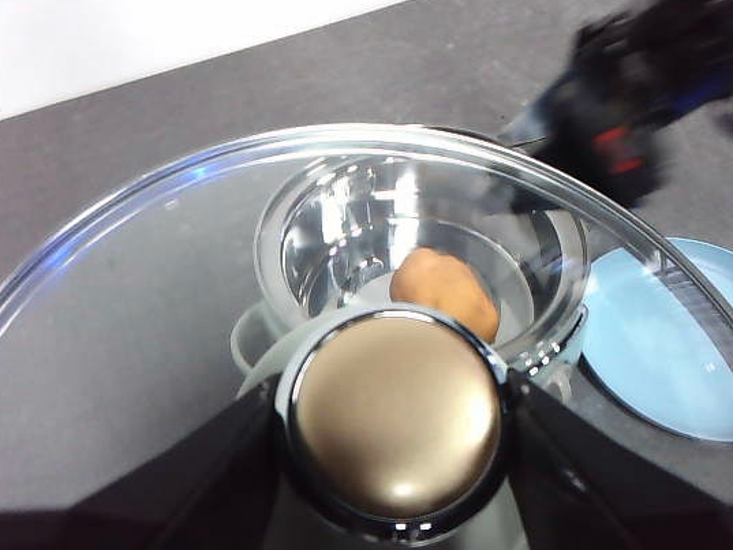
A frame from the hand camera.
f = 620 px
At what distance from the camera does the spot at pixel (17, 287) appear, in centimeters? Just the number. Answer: 16
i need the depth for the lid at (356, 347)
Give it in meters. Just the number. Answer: 0.12
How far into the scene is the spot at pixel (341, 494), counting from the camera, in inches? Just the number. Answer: 4
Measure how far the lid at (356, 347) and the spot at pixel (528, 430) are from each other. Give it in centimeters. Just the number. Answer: 3
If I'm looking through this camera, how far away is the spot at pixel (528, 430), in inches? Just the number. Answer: 4
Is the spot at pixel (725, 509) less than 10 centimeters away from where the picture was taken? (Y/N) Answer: Y
